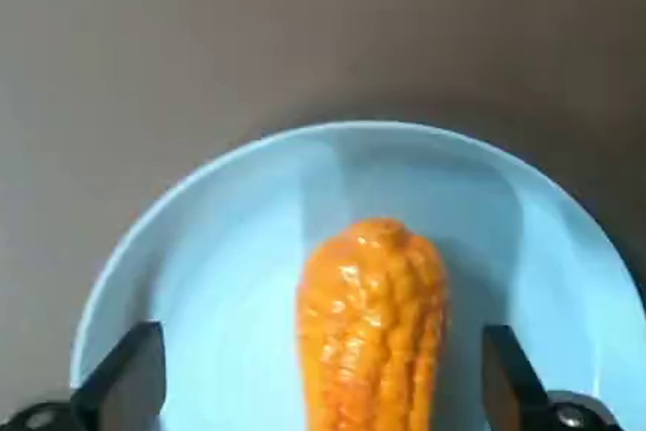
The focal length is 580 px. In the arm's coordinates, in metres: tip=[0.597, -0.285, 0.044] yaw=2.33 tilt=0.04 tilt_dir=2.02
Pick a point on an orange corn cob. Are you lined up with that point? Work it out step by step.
Orange corn cob: at (372, 324)
Where the gripper would land: (326, 330)
Gap right in the image: about 0.013 m
Gap up in the image: about 0.003 m
Image right, in the arm's axes = (cos(yaw), sin(yaw)) = (cos(2.33), sin(2.33)) = (-0.688, 0.725)
Image up, in the arm's axes = (-sin(yaw), cos(yaw)) = (-0.725, -0.688)
Move = gap right * image right + gap up * image up = 0.013 * (-0.688, 0.725) + 0.003 * (-0.725, -0.688) = (-0.011, 0.007) m
Target = tip + move = (0.597, -0.285) + (-0.011, 0.007) = (0.586, -0.278) m
Length of the move = sqrt((-0.011)^2 + 0.007^2) = 0.013 m
Lined up (within 0.02 m)? 0.013 < 0.02, so yes
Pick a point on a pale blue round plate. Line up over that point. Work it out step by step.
Pale blue round plate: at (215, 264)
Where the gripper would land: (326, 330)
Gap right in the image: about -0.037 m
Gap up in the image: about 0.006 m
Image right, in the arm's axes = (cos(yaw), sin(yaw)) = (cos(2.33), sin(2.33)) = (-0.688, 0.725)
Image up, in the arm's axes = (-sin(yaw), cos(yaw)) = (-0.725, -0.688)
Move = gap right * image right + gap up * image up = -0.037 * (-0.688, 0.725) + 0.006 * (-0.725, -0.688) = (0.021, -0.031) m
Target = tip + move = (0.597, -0.285) + (0.021, -0.031) = (0.618, -0.316) m
Length of the move = sqrt(0.021^2 + (-0.031)^2) = 0.037 m
Lined up to begin with (within 0.02 m)? 0.037 >= 0.02, so no
